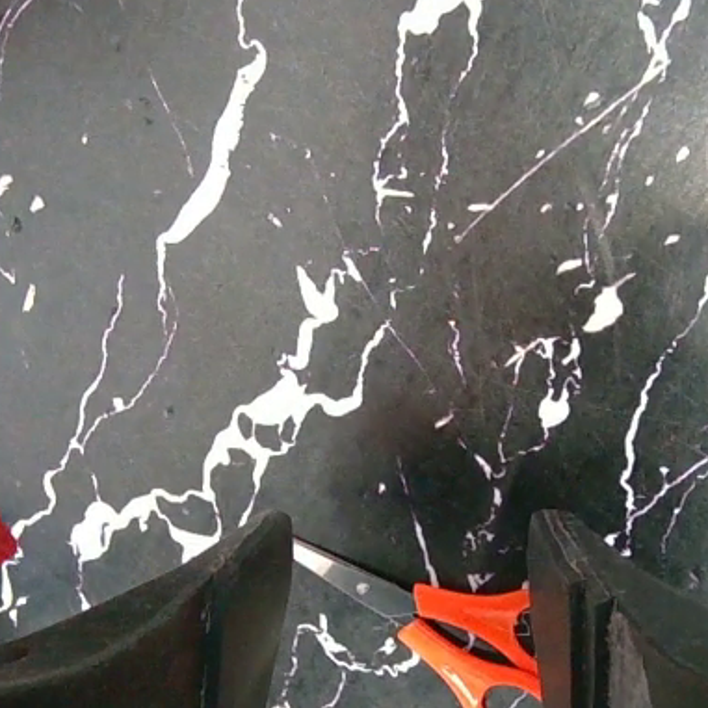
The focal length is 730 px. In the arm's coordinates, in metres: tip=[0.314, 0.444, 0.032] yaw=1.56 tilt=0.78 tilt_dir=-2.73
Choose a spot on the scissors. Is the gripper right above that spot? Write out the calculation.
Scissors: at (491, 617)
Spot straight below the gripper: (432, 506)
Gap right in the picture ≈ 0.013 m
Gap up in the picture ≈ -0.024 m
Picture right, in the arm's axes = (cos(yaw), sin(yaw)) = (cos(1.56), sin(1.56)) = (0.011, 1.000)
Picture up, in the arm's axes = (-sin(yaw), cos(yaw)) = (-1.000, 0.011)
Move = gap right · picture right + gap up · picture up = 0.013 · (0.011, 1.000) + (-0.024) · (-1.000, 0.011) = (0.024, 0.013) m
Target = tip + move = (0.314, 0.444) + (0.024, 0.013) = (0.338, 0.457) m
Length of the move = √(0.024² + 0.013²) = 0.027 m
Lined up (within 0.02 m)? 0.027 ≥ 0.02, so no
